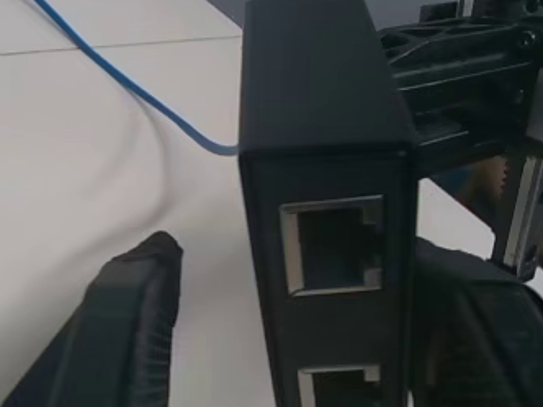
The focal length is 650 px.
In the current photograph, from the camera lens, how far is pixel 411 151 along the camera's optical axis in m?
0.080

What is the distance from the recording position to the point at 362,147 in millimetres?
78

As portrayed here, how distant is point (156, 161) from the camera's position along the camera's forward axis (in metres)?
0.353

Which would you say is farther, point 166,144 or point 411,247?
point 166,144

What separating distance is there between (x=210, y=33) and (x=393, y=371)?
1.753 feet

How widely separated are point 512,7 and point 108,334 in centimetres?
13.7

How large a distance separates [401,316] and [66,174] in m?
0.238

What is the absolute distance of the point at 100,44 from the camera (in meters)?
0.422

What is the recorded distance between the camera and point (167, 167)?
35.4 cm

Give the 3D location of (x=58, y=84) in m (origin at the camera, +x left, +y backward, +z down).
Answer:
(0.119, -0.354, -0.067)

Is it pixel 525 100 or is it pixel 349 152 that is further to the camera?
pixel 525 100

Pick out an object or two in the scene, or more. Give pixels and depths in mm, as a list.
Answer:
- small black box [324,211]: 81 mm

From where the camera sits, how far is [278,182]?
80mm

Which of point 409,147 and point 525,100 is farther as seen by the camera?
point 525,100

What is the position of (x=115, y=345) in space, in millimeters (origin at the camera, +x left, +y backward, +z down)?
(19, -76, 17)

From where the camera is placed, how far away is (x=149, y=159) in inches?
13.76

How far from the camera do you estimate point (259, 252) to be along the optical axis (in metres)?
0.086
